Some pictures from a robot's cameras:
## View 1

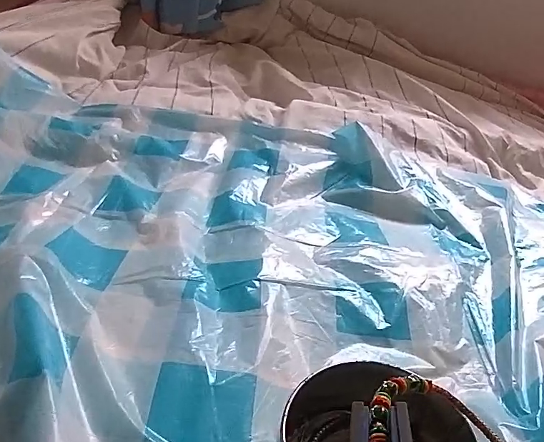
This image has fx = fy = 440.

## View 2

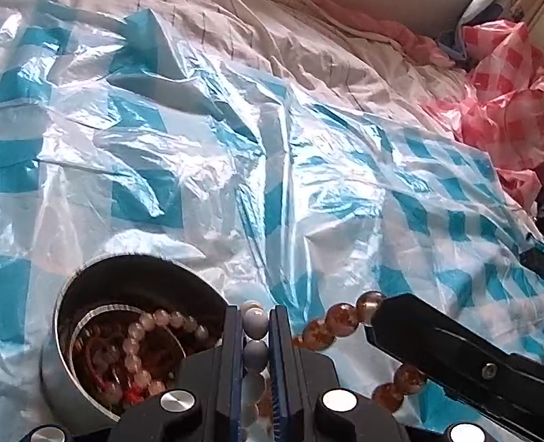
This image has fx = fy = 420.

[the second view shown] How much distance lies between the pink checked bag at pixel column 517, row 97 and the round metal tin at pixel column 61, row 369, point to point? 122.0cm
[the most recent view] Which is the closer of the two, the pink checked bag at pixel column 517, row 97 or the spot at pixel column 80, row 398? the spot at pixel column 80, row 398
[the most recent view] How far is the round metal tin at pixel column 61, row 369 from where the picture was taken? 14.4cm
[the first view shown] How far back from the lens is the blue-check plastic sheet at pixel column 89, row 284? 28.2cm
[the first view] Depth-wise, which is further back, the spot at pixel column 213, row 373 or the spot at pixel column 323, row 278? the spot at pixel column 323, row 278
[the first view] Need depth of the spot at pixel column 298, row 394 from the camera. 18.9cm
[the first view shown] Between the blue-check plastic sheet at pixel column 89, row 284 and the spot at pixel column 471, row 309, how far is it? 29.4cm
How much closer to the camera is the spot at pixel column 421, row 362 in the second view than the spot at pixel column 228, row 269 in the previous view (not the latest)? 20.5cm
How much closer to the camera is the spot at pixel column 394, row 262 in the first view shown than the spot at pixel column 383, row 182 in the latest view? 13.7cm
